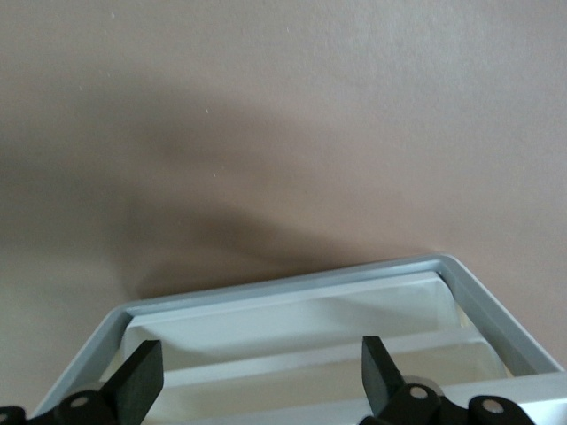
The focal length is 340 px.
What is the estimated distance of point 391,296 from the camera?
0.261 meters

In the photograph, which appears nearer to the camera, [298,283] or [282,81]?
[282,81]

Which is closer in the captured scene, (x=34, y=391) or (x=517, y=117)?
(x=517, y=117)

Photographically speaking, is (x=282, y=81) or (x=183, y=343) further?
(x=183, y=343)

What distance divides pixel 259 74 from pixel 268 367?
18.6 cm

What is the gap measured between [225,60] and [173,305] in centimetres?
19.0

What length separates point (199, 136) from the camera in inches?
9.52

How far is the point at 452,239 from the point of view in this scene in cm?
27.1

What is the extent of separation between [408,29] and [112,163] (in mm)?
221

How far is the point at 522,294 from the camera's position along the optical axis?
0.954 feet

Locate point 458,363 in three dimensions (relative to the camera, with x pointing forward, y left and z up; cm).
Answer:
(19.7, -10.0, -8.5)

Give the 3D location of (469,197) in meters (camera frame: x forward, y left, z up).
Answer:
(0.257, -0.138, 0.014)

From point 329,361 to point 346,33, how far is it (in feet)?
0.664

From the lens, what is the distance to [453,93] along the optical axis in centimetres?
22.8

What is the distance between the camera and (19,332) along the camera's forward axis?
12.44 inches

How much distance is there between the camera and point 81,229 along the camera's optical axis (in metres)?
0.273

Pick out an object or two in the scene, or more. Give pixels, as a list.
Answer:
- cream drawer fronts [293, 323]

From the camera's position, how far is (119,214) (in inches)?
10.51
